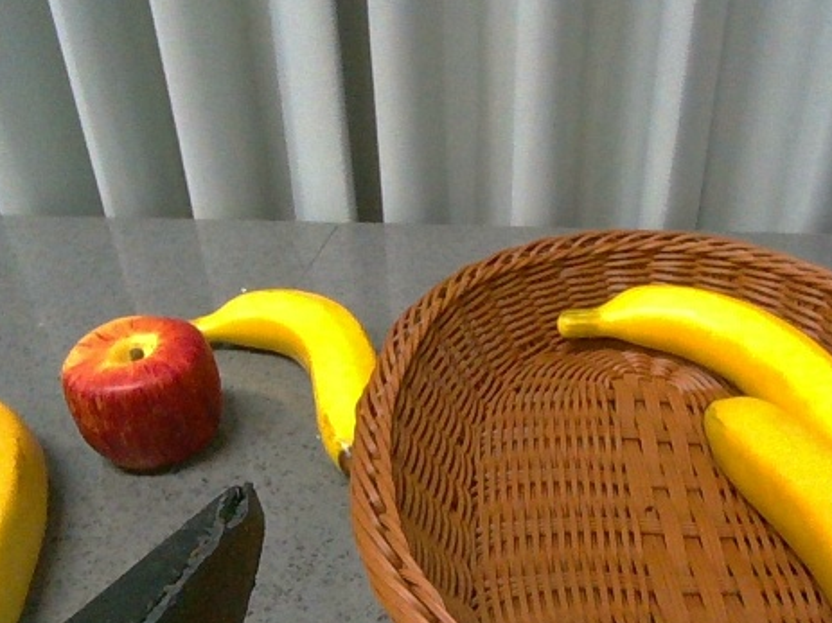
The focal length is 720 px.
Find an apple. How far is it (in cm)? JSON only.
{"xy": [141, 376], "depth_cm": 32.4}
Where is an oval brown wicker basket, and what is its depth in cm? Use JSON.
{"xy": [565, 559], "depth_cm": 28.2}
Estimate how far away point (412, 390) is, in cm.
30.8
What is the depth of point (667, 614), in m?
0.261
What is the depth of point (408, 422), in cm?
29.6
